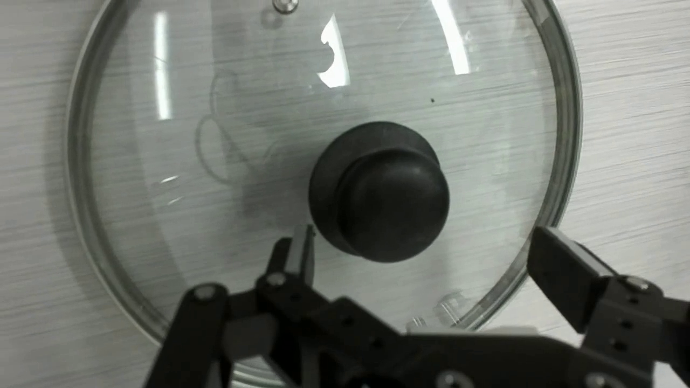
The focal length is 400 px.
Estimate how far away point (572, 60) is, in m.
0.20
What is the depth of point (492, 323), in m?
0.25
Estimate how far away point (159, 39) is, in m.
0.17
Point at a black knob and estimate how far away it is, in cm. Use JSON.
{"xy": [379, 195], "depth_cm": 14.3}
